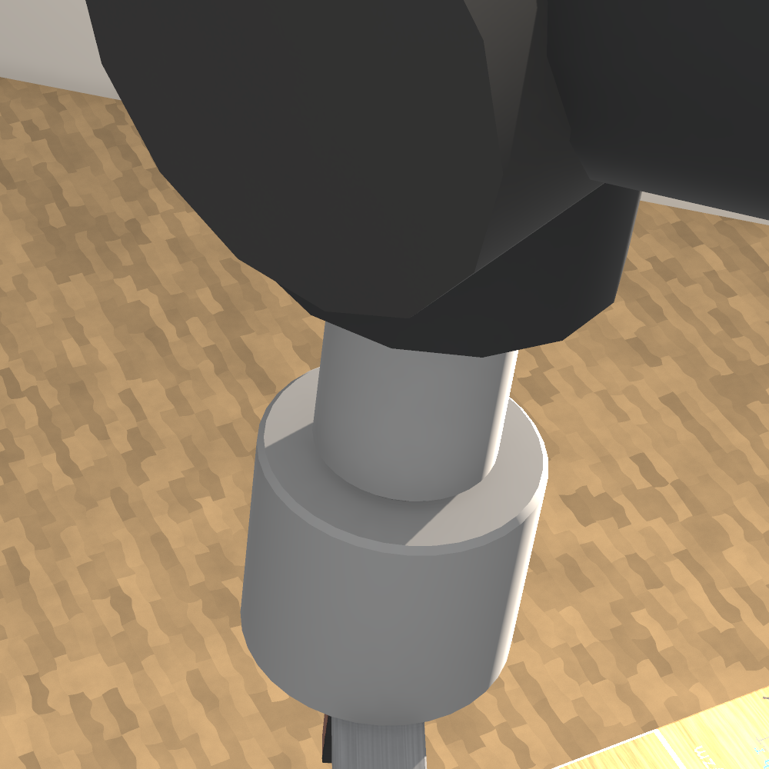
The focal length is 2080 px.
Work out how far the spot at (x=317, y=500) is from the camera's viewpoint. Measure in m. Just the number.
0.458
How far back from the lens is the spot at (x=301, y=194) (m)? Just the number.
0.373
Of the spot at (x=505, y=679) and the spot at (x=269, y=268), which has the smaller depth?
spot at (x=269, y=268)
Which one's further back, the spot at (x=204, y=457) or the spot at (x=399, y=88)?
spot at (x=204, y=457)
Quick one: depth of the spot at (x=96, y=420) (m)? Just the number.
2.471
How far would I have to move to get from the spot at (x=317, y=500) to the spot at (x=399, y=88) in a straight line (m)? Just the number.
0.141
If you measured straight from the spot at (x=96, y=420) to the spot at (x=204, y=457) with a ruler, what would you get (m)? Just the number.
0.148
